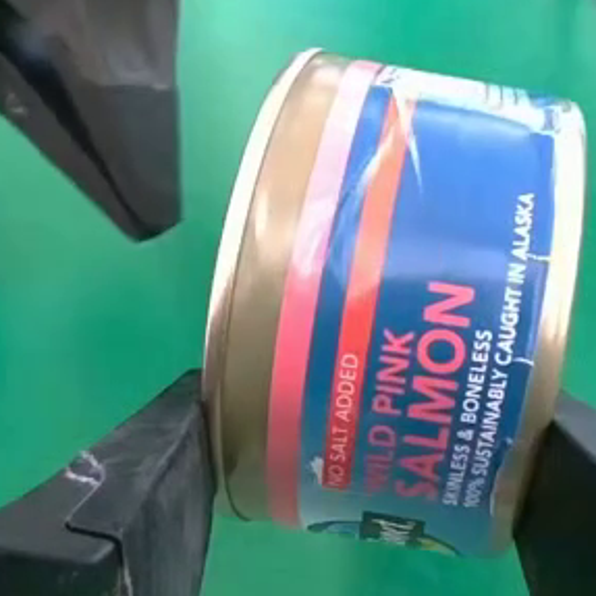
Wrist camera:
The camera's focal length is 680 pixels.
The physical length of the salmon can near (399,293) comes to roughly 2.7 inches.
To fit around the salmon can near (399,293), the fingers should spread 1.8 inches.
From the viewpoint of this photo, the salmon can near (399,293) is 3.3 inches away.
